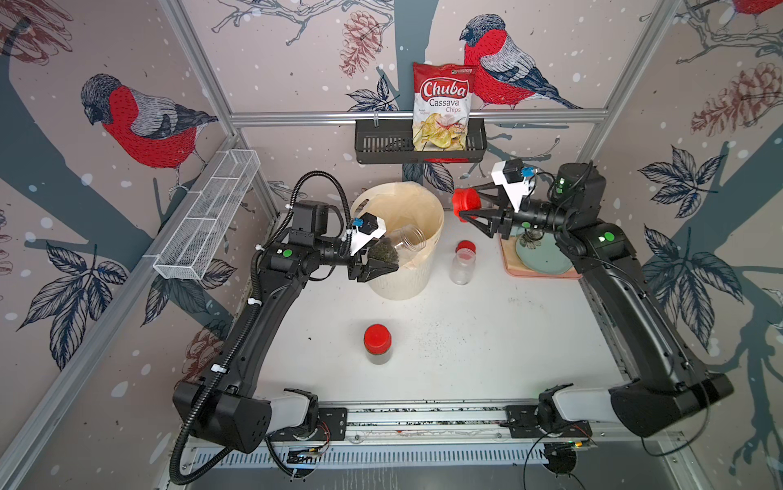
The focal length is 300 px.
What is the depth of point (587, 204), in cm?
47.2
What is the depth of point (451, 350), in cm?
87.2
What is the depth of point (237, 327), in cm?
43.6
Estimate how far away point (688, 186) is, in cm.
70.8
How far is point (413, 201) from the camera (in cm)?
91.2
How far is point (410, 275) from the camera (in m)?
0.855
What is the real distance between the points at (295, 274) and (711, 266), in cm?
88.3
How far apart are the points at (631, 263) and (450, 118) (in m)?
0.622
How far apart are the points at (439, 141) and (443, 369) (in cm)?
66.5
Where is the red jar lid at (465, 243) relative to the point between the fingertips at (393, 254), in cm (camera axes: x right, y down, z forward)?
26.1, -1.1, 46.0
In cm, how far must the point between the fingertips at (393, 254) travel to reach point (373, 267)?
8.4
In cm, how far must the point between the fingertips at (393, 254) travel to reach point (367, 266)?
9.2
